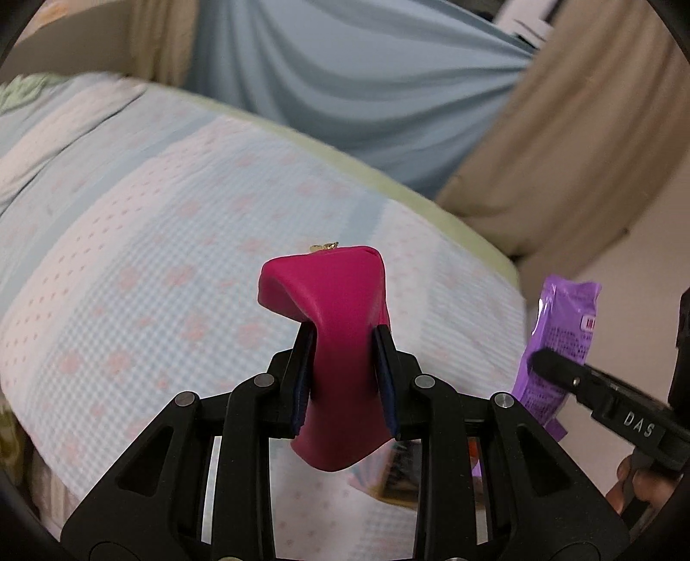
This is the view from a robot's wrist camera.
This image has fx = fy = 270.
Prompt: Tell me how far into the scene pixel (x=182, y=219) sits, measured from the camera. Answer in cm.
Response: 42.2

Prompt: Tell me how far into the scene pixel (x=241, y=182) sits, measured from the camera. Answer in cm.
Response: 52.8

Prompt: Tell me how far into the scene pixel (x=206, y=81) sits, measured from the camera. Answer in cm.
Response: 79.7

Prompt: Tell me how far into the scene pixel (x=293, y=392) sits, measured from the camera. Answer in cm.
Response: 7.7

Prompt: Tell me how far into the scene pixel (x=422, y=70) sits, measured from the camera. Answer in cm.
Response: 61.5

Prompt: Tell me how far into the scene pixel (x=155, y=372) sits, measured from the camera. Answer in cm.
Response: 27.5

